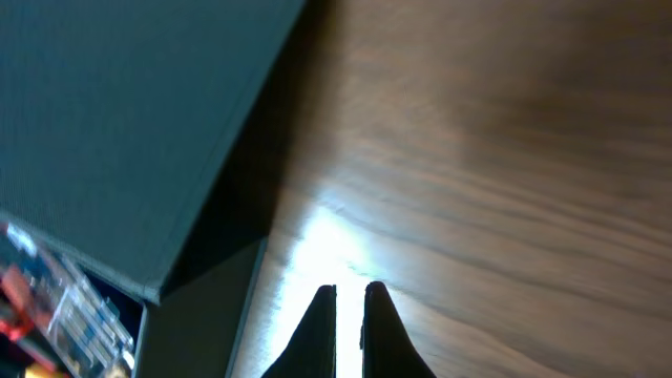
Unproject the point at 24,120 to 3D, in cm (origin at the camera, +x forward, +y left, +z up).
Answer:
(14.3, 13.1, 2.9)

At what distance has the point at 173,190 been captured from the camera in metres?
0.125

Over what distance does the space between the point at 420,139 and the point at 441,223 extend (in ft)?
0.135

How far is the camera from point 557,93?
0.138m

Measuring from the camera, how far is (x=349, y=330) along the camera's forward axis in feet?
0.616

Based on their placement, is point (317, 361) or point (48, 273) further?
point (48, 273)

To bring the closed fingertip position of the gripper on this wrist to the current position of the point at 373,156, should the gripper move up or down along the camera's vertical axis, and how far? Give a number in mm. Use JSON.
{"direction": "up", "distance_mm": 50}

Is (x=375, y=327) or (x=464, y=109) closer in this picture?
(x=375, y=327)

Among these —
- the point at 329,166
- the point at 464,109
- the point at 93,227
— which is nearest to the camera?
the point at 93,227

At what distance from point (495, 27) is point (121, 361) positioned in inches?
10.29

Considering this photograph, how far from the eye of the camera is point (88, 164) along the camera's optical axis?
0.133 meters

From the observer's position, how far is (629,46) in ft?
0.420

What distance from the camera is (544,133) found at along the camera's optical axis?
0.465 ft

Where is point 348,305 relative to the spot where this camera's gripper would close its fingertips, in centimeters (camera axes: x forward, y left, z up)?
(9.0, -0.8, -2.9)

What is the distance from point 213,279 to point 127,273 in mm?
39

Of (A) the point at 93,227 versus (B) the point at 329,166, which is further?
(B) the point at 329,166

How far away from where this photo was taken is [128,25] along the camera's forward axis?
0.147 m

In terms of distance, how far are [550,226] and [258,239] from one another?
141 mm

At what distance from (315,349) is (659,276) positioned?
0.510ft

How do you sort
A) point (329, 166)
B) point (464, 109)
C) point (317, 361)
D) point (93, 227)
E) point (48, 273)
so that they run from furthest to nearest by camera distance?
point (48, 273), point (329, 166), point (464, 109), point (93, 227), point (317, 361)

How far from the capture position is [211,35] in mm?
139

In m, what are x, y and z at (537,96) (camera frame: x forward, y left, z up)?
(0.140, -0.085, 0.038)

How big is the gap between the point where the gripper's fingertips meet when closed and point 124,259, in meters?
0.079

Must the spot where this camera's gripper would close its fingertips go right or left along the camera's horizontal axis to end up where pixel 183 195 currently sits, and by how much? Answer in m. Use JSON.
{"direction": "left", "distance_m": 0.054}

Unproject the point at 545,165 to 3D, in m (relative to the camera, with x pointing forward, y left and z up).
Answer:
(0.144, -0.090, 0.009)

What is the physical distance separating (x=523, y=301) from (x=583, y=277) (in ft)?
0.088

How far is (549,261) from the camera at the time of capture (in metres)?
0.150
